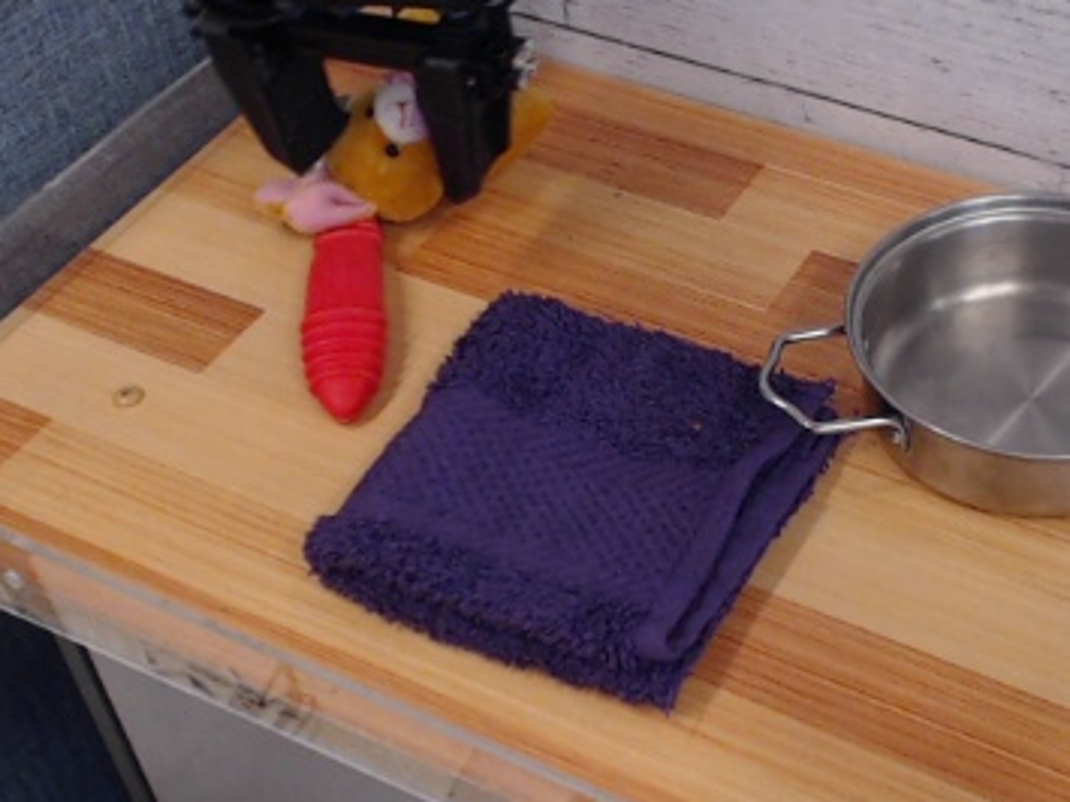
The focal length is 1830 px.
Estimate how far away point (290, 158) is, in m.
0.526
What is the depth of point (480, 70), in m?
0.481
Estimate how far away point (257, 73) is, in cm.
50.1
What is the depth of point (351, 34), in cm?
48.7
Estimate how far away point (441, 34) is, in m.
0.475
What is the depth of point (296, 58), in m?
0.517
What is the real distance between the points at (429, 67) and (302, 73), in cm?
6.7
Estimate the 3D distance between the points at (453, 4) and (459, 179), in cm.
5.6
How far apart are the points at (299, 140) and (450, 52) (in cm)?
7.8
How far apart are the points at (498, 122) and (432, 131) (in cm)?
2.8
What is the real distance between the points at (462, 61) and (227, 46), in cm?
7.1
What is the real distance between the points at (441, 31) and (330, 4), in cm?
2.9
